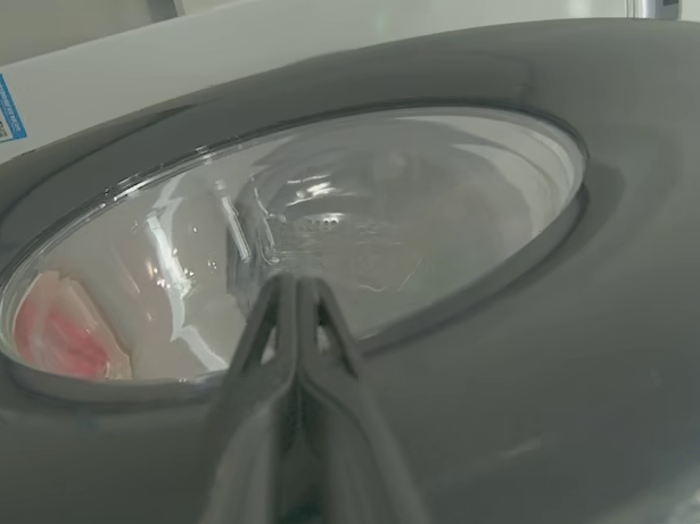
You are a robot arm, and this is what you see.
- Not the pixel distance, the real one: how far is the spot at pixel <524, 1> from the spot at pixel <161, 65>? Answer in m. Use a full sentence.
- The Euclidean distance from the spot at pixel <524, 1> to the spot at pixel <161, 65> measures 0.303 metres.
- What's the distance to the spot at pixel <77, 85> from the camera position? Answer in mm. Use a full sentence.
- Along the camera's viewing axis, the spot at pixel <77, 85> is 476 millimetres out.
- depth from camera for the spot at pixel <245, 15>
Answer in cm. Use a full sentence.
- The spot at pixel <245, 15> appears at a camera distance of 43.8 centimetres.
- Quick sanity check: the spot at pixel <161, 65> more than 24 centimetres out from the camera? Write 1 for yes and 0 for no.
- 1
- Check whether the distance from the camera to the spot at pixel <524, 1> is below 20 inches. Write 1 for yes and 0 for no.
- 1
